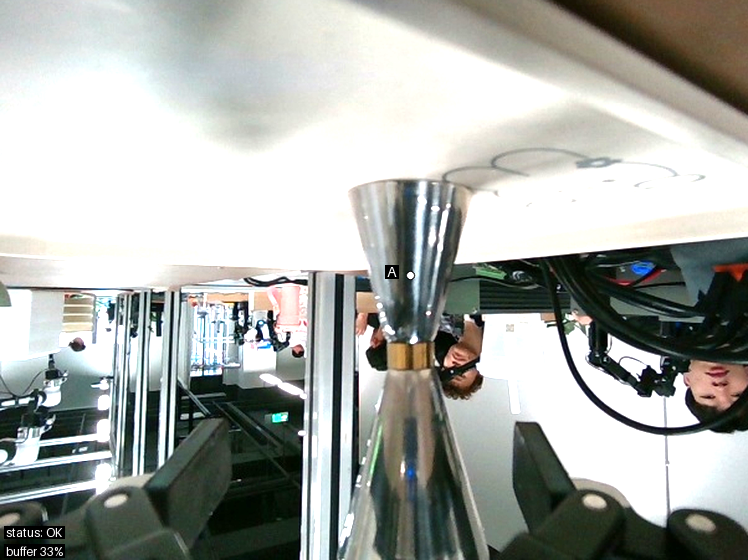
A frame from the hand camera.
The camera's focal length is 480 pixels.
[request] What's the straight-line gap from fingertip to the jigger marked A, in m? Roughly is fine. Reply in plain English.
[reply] I estimate 0.06m.
